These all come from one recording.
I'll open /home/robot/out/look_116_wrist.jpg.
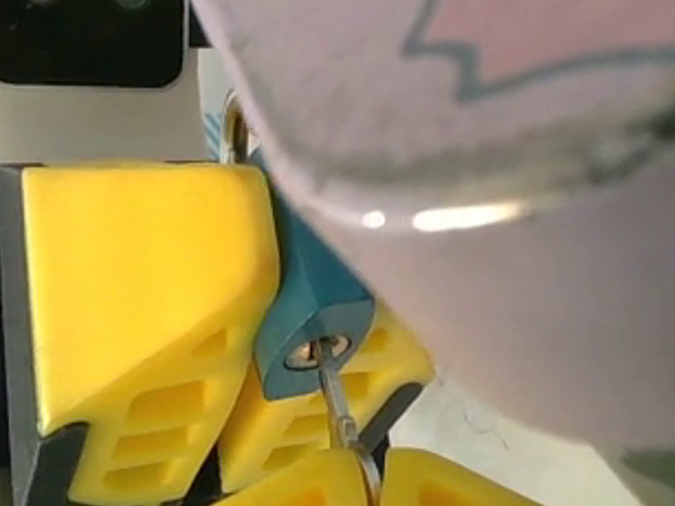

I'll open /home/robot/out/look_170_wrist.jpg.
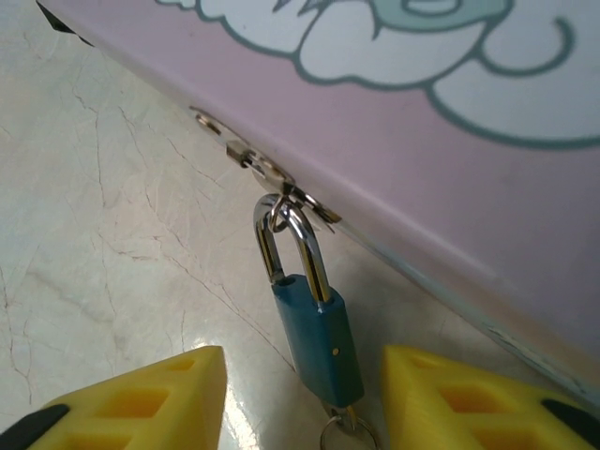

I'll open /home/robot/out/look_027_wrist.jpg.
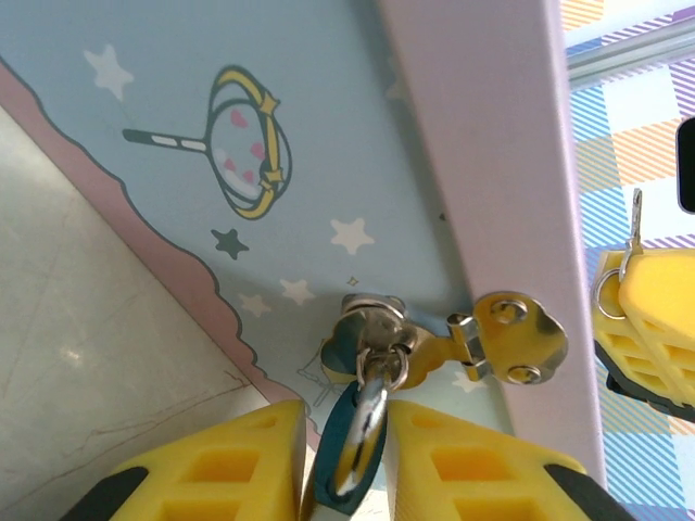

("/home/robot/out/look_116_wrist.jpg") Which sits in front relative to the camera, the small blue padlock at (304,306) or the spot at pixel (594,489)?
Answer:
Looking at the small blue padlock at (304,306) and the spot at pixel (594,489), the camera sits closer to the small blue padlock at (304,306).
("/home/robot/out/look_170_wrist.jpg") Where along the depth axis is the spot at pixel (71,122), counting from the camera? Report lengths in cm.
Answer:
As far as I can tell, the spot at pixel (71,122) is 19.9 cm from the camera.
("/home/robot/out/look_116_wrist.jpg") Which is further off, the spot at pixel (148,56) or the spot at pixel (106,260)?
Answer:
Between the spot at pixel (148,56) and the spot at pixel (106,260), the one lying at greater depth is the spot at pixel (148,56).
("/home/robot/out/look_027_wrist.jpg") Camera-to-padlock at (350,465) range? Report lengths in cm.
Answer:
The padlock at (350,465) appears at a camera distance of 7.2 cm.
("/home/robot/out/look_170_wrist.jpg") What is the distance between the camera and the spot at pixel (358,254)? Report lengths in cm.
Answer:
The camera depth at the spot at pixel (358,254) is 11.1 cm.
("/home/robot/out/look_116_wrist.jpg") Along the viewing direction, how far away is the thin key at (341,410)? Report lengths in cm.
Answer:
The thin key at (341,410) has a depth from the camera of 11.5 cm.
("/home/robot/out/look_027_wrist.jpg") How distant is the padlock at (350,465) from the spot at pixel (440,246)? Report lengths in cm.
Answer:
Going straight from the spot at pixel (440,246) to the padlock at (350,465) covers 4.0 cm.
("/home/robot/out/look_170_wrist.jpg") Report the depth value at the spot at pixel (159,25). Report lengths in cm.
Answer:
In camera coordinates, the spot at pixel (159,25) has a depth of 6.3 cm.
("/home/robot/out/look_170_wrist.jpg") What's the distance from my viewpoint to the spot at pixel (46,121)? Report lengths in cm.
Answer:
The camera is separated from the spot at pixel (46,121) by 21.0 cm.
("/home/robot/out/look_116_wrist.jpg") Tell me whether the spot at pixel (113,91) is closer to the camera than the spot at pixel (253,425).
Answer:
No
